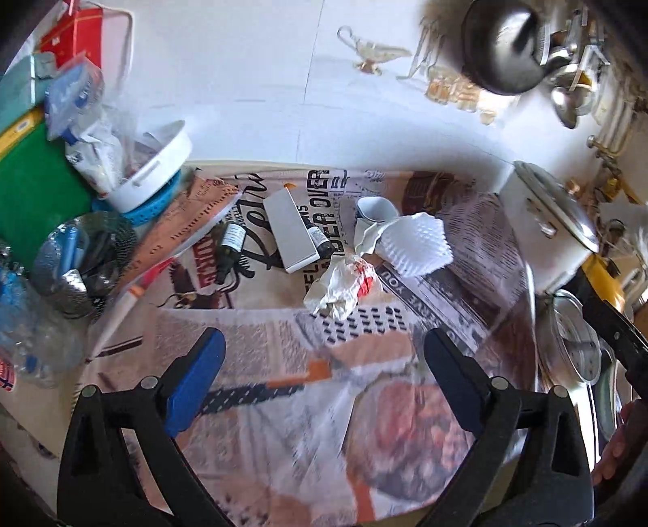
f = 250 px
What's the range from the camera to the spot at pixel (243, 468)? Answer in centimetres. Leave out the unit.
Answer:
18.0
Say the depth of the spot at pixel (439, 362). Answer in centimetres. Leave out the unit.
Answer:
9.5
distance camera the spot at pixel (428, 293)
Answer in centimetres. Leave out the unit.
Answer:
36.6
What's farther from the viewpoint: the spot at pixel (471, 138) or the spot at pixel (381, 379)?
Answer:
spot at pixel (471, 138)
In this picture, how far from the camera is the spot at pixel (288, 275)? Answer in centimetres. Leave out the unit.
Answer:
34.5
